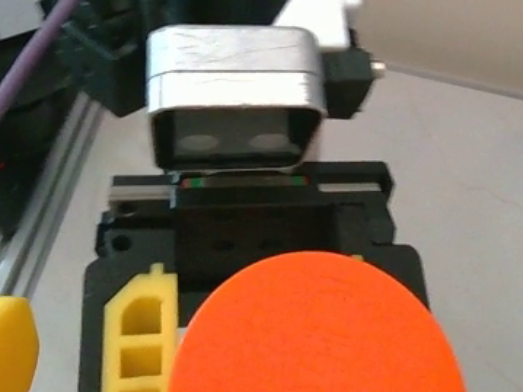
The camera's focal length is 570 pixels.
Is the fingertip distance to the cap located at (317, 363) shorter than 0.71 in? yep
